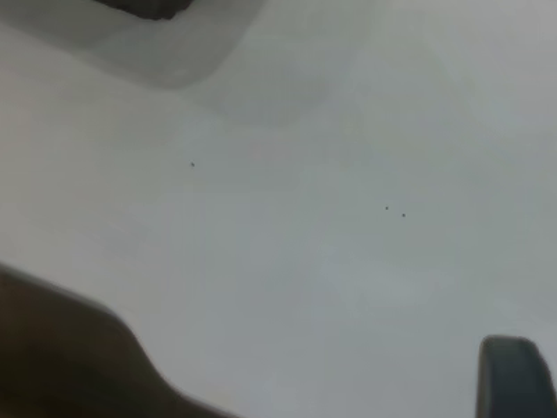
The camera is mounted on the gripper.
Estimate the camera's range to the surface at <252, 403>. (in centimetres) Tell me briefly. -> The surface at <252, 403> appears at a camera distance of 40.7 centimetres.
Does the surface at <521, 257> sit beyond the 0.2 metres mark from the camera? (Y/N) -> Y
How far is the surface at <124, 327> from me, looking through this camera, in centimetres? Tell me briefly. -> Looking through the camera, the surface at <124, 327> is about 42.4 centimetres away.
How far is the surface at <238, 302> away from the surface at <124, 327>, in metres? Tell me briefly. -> The Euclidean distance from the surface at <238, 302> to the surface at <124, 327> measures 0.057 metres.
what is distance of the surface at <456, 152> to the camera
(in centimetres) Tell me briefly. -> The depth of the surface at <456, 152> is 45.7 centimetres.
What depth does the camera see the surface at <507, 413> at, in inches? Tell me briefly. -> Relative to the camera, the surface at <507, 413> sits at a depth of 4.0 inches.
